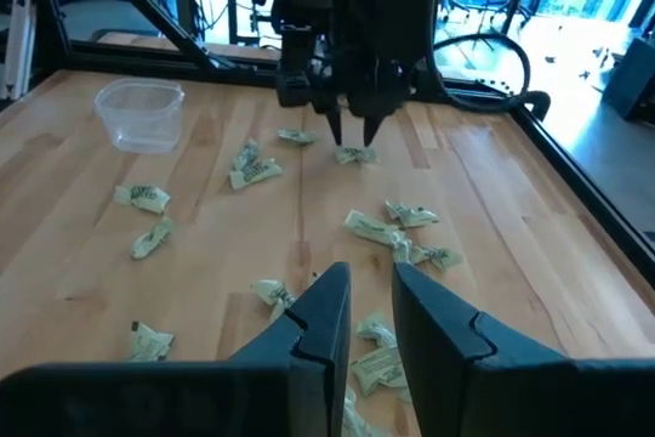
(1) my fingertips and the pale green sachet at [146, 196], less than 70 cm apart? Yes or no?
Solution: Yes.
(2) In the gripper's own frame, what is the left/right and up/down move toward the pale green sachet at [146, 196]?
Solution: 20.1 cm left, then 6.0 cm down.
